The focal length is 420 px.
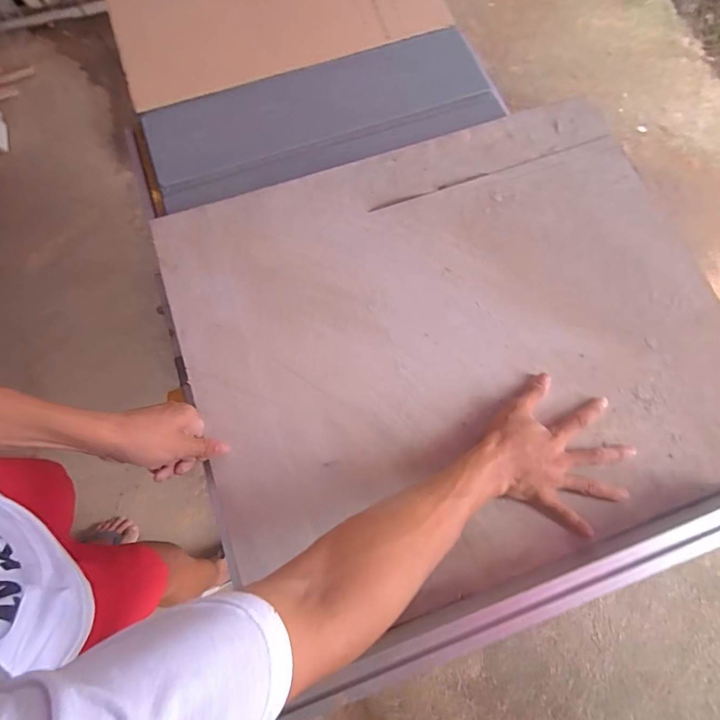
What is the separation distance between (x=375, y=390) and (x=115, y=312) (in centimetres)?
137.6

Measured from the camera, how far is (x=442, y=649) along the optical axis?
38.2cm

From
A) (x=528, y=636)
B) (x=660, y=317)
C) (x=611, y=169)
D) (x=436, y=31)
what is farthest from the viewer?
(x=528, y=636)

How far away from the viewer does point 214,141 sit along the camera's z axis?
0.73m

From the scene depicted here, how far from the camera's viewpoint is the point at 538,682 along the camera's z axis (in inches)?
44.76

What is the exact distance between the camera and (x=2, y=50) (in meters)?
2.08

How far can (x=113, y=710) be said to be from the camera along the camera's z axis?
0.17 meters

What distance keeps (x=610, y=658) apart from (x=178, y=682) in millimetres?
1465

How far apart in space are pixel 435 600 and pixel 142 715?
345 millimetres

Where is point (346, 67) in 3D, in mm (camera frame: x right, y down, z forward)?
(-20, -498, 769)

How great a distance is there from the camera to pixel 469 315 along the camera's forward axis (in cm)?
56.9

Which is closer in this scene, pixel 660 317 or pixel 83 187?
pixel 660 317

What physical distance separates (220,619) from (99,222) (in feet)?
6.16

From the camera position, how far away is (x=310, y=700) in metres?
0.38

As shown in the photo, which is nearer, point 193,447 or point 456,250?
point 193,447

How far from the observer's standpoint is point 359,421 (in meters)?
0.53

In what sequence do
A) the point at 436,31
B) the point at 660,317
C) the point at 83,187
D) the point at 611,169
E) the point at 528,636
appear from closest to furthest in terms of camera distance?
1. the point at 660,317
2. the point at 611,169
3. the point at 436,31
4. the point at 528,636
5. the point at 83,187

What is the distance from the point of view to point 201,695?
7.61 inches

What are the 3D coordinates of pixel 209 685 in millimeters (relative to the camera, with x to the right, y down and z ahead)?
(-73, 159, 198)

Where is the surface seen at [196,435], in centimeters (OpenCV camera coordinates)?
(-19.5, 9.3, 51.4)

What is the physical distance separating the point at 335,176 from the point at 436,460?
0.44 m

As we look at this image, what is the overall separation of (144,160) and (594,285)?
0.72 meters

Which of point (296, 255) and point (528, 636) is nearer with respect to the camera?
point (296, 255)
